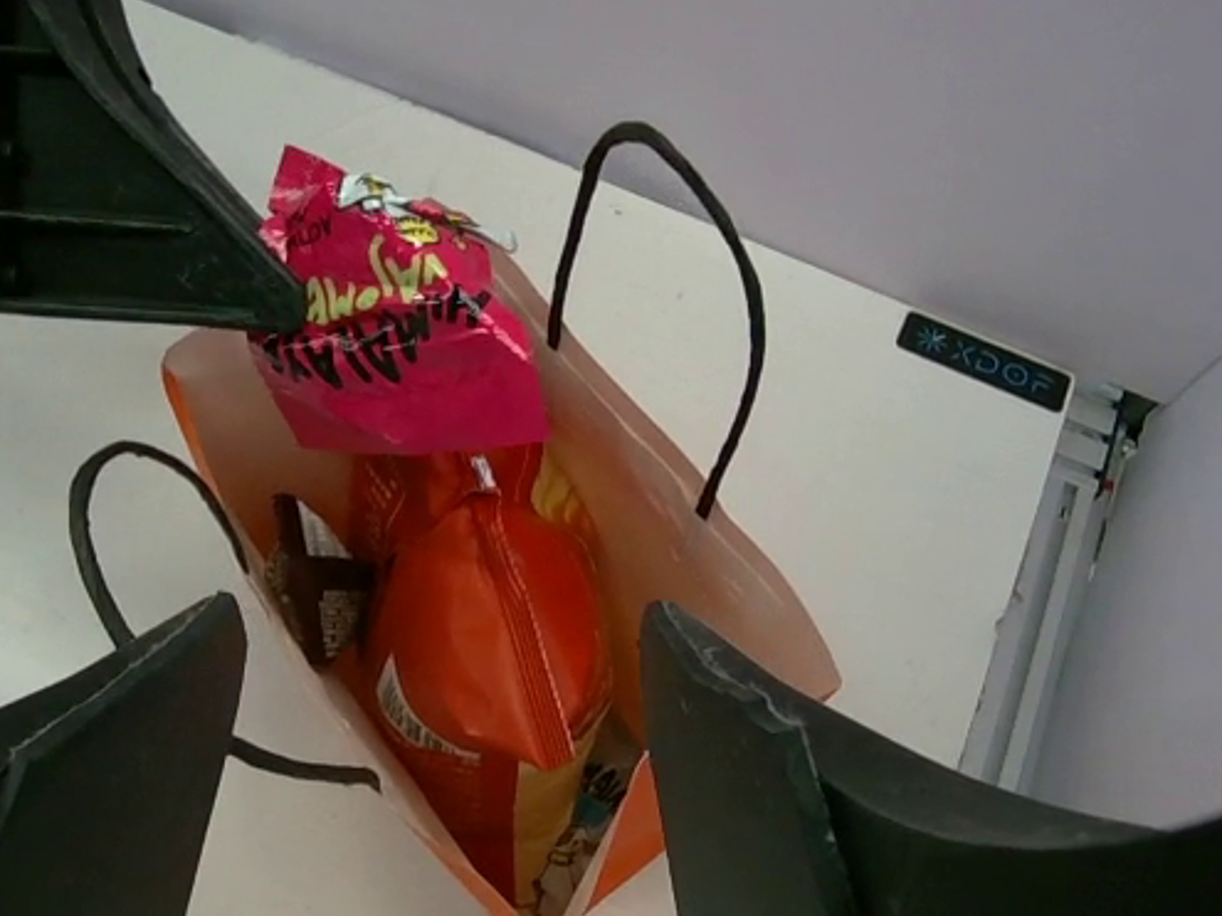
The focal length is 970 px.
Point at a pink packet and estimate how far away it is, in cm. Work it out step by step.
Position in the image: (413, 364)
Opposite edges: (399, 196), (399, 453)
Size in pixels = 453 - 196 = 257 px
Physical size ≈ 6.7 cm
Distance = focal length * physical size / size in pixels = 970 * 6.7 / 257 = 25.3 cm
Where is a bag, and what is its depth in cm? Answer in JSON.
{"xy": [665, 537], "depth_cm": 30.6}
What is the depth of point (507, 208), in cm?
68.4
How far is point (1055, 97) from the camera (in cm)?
50.4
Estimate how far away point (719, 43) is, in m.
0.576
